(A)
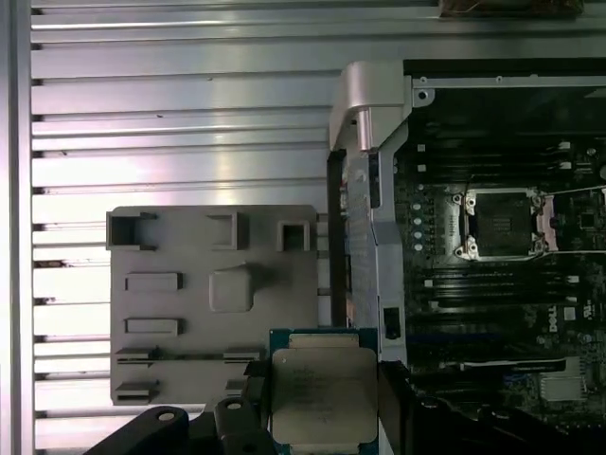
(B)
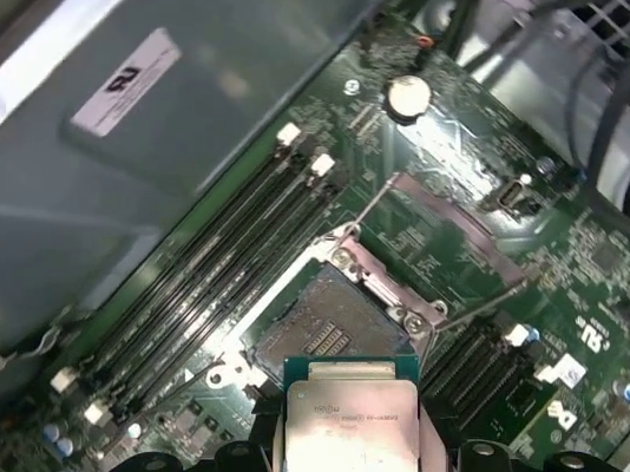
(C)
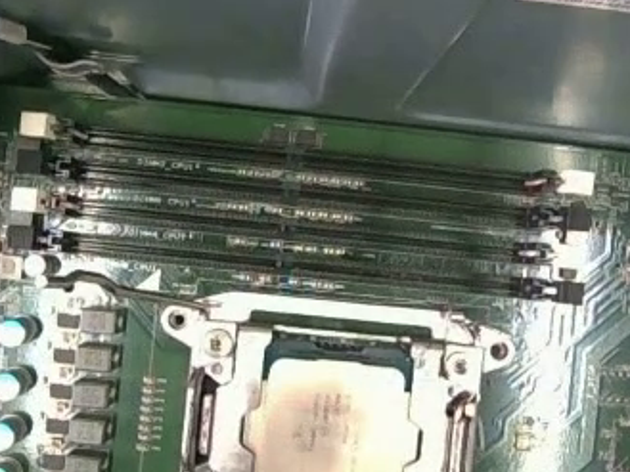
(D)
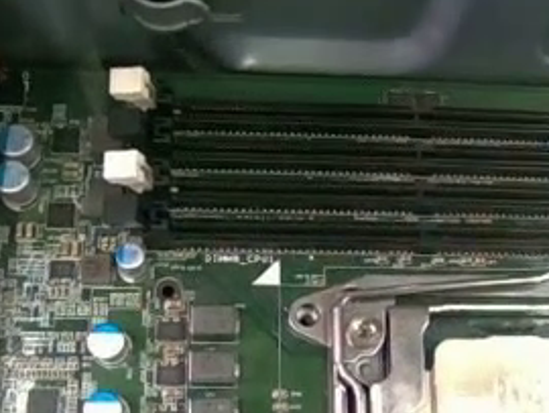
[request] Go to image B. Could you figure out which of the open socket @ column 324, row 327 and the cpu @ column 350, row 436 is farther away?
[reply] The open socket
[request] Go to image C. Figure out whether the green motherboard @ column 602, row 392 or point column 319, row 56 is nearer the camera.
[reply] Point column 319, row 56
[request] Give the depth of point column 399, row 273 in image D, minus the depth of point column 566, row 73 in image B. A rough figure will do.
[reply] -45 millimeters
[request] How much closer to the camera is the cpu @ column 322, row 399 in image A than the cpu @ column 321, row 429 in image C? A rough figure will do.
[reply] 69 millimeters
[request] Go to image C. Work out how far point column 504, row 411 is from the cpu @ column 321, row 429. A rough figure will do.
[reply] 56 millimeters
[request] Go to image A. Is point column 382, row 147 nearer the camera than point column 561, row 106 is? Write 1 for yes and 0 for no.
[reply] 1
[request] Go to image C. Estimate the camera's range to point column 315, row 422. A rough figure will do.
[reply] 214 millimeters
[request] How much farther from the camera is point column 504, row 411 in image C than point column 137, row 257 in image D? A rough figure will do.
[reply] 40 millimeters
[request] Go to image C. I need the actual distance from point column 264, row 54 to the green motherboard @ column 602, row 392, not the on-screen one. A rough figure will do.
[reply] 141 millimeters
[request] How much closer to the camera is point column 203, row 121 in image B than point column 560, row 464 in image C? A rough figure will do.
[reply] 57 millimeters
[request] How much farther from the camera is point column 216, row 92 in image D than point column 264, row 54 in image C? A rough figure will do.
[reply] 28 millimeters
